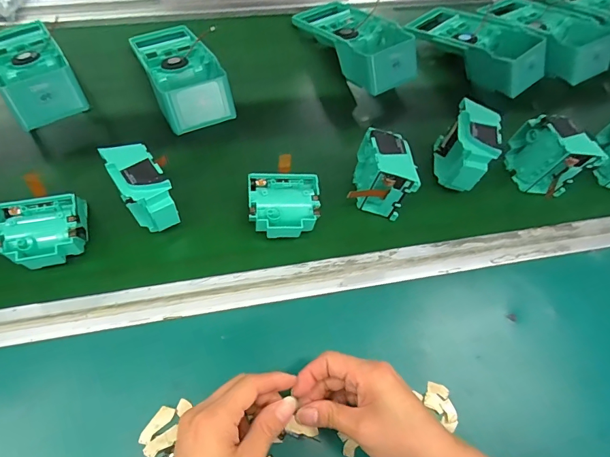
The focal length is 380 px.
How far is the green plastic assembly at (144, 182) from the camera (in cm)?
38.5
